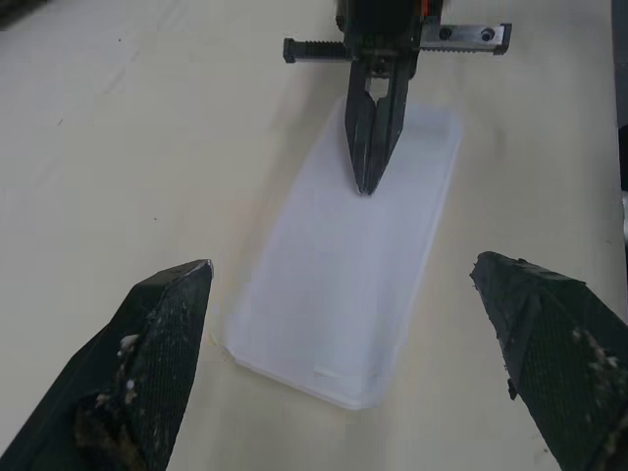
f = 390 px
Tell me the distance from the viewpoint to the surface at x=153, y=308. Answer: The camera depth at the surface at x=153, y=308 is 2.7 inches.
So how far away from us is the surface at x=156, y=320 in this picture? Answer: Along the camera's viewing axis, the surface at x=156, y=320 is 2.7 inches out.
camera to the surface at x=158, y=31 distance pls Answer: The camera's distance to the surface at x=158, y=31 comes out to 14.4 inches.
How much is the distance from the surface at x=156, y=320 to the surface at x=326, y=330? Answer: Between the surface at x=156, y=320 and the surface at x=326, y=330, the distance is 6.3 inches.
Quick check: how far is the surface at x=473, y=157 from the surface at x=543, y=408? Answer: The actual distance between the surface at x=473, y=157 and the surface at x=543, y=408 is close to 8.8 inches.
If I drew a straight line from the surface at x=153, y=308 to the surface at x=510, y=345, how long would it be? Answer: Straight-line distance, the surface at x=153, y=308 to the surface at x=510, y=345: 2.9 inches.
